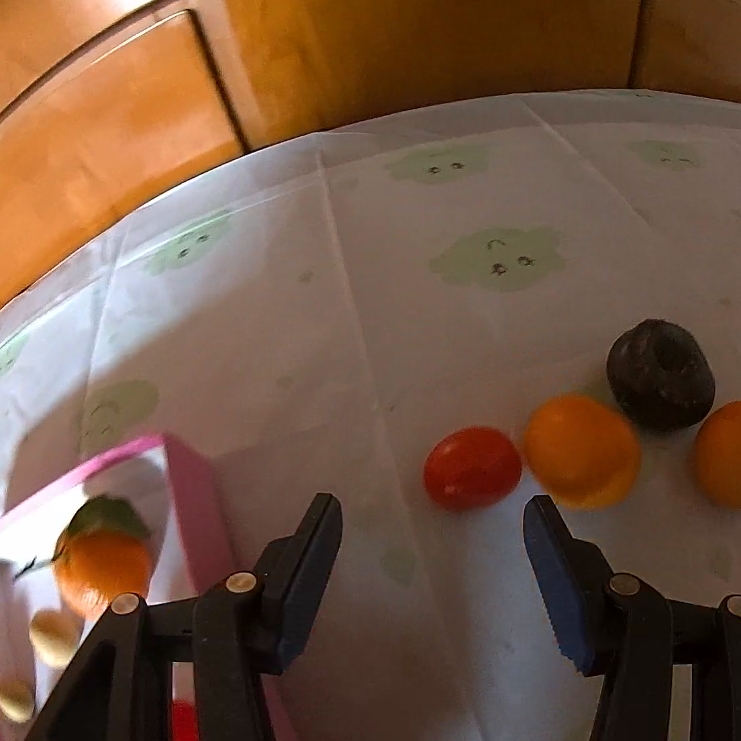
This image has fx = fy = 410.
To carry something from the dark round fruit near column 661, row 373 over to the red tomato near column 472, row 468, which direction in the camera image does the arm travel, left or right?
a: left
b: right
a
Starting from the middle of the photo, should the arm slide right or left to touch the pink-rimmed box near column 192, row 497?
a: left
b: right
a
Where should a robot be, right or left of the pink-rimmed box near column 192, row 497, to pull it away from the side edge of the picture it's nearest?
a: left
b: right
b
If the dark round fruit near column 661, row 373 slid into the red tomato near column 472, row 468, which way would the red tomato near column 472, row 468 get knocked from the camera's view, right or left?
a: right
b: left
b
